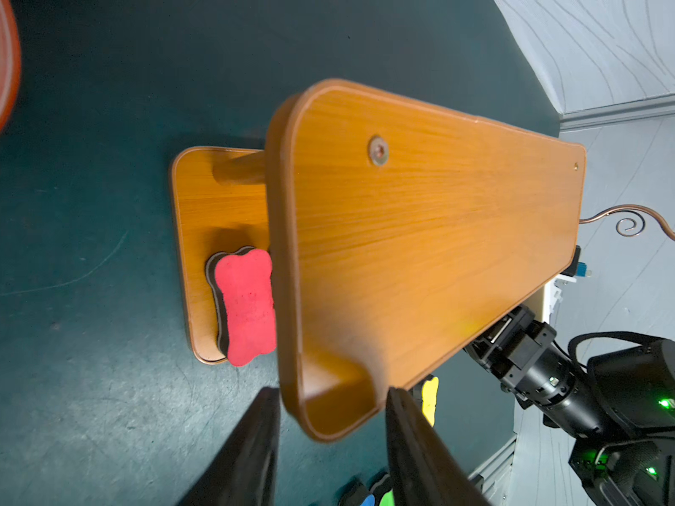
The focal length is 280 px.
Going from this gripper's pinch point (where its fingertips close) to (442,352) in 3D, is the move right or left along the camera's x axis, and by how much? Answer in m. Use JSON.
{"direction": "right", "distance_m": 0.045}

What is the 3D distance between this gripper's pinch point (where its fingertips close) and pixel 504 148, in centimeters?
13.2

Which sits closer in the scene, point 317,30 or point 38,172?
point 38,172

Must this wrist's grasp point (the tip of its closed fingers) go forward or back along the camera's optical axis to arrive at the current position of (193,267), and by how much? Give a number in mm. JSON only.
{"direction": "forward", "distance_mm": 87}

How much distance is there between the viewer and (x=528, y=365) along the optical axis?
253 mm

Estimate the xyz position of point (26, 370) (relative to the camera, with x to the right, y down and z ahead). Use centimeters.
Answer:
(-15.7, 5.5, 14.2)

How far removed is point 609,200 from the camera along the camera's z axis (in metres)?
0.621

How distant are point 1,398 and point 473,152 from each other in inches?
9.70

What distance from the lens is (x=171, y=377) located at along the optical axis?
7.36 inches

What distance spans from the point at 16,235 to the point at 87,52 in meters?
0.092

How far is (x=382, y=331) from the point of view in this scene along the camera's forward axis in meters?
0.089

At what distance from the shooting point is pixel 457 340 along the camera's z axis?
0.423 feet

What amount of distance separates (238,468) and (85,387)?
154mm

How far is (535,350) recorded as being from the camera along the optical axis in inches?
9.99

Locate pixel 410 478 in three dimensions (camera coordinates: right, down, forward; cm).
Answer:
(1.8, 5.1, 7.0)

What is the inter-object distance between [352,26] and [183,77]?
0.510 ft

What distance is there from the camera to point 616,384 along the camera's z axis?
0.236 metres

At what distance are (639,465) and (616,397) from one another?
4.8 cm

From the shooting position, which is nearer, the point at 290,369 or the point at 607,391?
the point at 290,369

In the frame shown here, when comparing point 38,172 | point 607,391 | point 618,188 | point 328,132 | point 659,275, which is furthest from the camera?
point 618,188

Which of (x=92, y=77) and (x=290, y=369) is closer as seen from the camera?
(x=290, y=369)

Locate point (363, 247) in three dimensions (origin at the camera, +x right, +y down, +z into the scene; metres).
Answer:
(0.007, -0.002, 0.079)

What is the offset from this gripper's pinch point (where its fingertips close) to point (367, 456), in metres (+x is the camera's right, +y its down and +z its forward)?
(0.035, 0.174, 0.239)

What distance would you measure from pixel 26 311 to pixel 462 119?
0.218m

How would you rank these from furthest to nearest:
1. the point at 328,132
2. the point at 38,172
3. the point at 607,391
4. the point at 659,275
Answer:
1. the point at 659,275
2. the point at 607,391
3. the point at 38,172
4. the point at 328,132

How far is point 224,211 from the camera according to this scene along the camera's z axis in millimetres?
190

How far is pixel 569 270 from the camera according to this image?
0.263 meters
